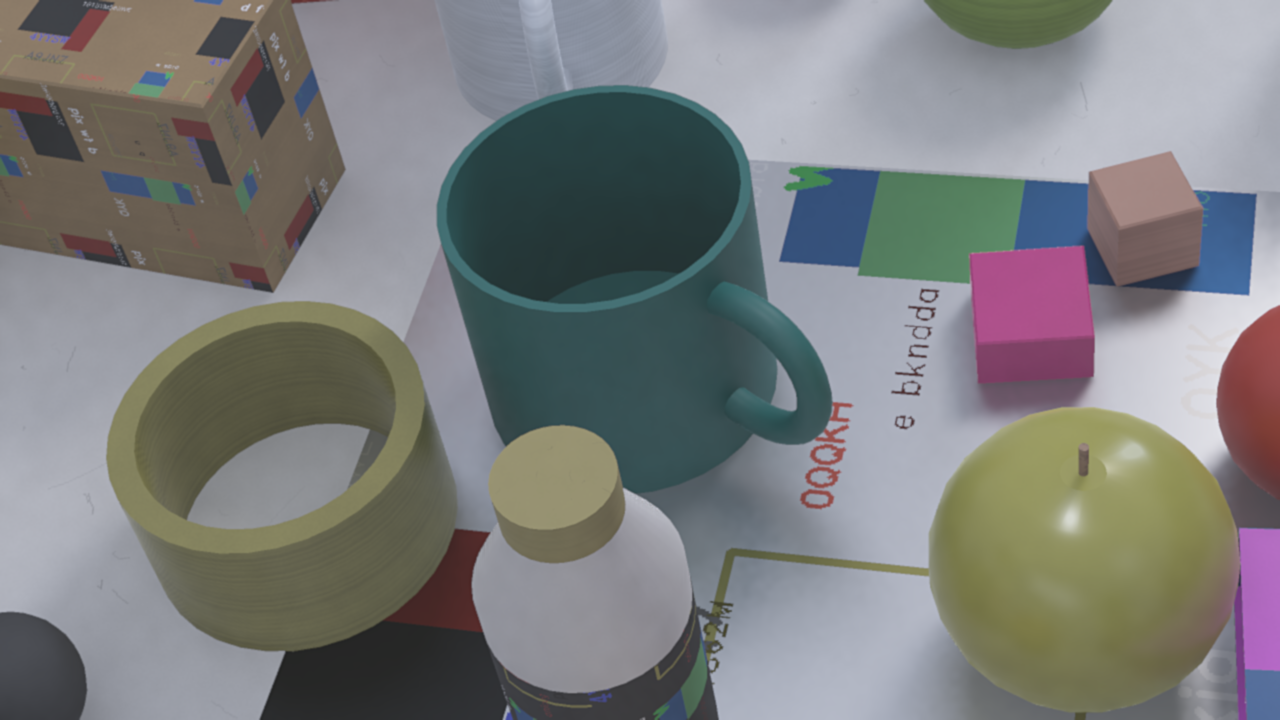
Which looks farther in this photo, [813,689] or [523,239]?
[523,239]

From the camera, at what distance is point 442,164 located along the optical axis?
76.9 centimetres

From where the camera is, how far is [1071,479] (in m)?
0.555

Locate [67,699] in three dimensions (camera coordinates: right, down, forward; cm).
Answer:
(-15.6, 9.3, 61.2)

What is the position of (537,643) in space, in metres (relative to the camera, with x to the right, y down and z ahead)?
(-0.024, 0.066, 0.524)

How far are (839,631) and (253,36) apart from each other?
260mm

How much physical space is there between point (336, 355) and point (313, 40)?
0.193 metres

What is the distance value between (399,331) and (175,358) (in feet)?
0.281

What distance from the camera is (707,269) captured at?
2.000ft

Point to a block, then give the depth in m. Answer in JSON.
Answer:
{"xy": [1031, 315], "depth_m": 0.663}

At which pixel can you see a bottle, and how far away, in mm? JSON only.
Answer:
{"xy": [586, 590], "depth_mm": 517}

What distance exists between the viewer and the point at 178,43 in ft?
2.285

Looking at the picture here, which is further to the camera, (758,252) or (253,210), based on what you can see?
(253,210)

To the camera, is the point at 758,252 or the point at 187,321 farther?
the point at 187,321

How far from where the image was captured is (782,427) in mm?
637

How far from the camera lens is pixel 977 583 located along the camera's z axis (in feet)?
1.832

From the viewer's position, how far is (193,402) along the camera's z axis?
26.34 inches

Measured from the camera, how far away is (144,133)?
69.5cm

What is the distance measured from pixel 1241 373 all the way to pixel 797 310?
0.150m
